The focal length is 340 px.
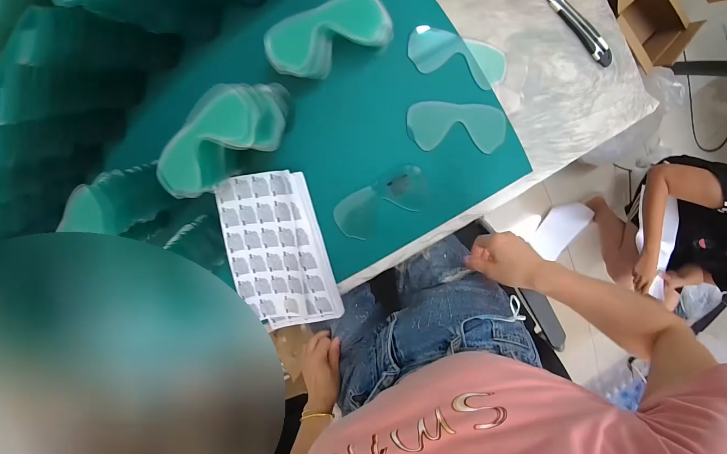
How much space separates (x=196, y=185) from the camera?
0.381m

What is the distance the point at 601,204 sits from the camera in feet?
3.869

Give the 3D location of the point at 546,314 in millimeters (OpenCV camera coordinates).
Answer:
(417, 195, 668)

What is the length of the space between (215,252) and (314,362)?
24.6cm

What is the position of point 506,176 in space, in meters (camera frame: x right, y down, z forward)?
(0.230, -0.084, 0.506)

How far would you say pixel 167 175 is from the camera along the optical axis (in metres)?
0.374

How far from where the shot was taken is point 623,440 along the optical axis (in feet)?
0.357

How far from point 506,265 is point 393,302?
13.34 inches

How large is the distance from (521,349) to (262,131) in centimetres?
40.8

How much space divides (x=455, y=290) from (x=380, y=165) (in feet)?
0.728

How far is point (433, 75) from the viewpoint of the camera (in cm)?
46.0

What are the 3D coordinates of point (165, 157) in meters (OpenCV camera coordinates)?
(-0.248, -0.091, 0.365)

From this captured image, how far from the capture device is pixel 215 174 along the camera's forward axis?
16.06 inches

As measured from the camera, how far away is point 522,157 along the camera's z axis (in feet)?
1.607

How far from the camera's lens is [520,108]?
469mm

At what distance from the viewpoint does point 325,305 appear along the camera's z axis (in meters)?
0.563
